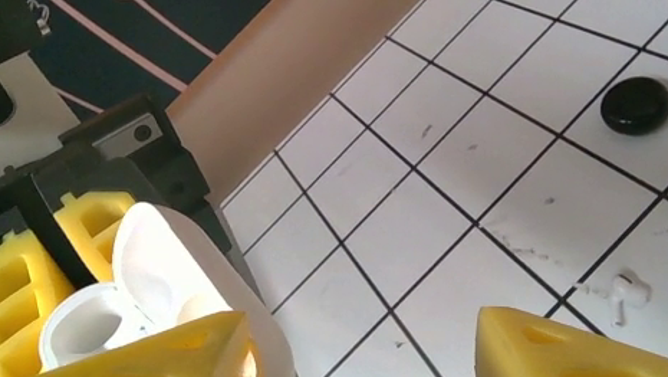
Prompt: Would the white earbud @ [619, 285] survive a crop that discards everything to the left of the gripper?
Response: yes

Prompt: Trimming the picture strip by strip from its bottom, does the white earbud @ [619, 285] survive longer than the black earbud @ [637, 107]?
Response: no

